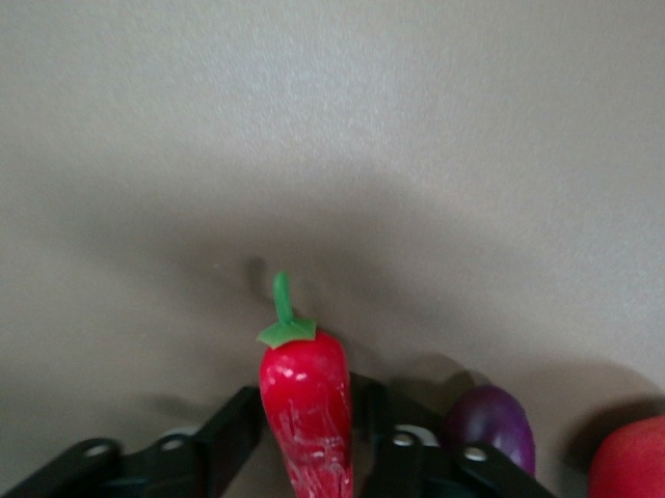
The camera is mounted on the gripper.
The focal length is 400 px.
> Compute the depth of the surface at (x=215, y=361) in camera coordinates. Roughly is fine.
15 cm.
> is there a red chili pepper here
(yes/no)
Yes.
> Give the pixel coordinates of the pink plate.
I can't find the pink plate in this picture.
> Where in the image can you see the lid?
I can't tell, because I don't see any lid.
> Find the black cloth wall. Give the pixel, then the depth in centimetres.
I can't spot any black cloth wall.
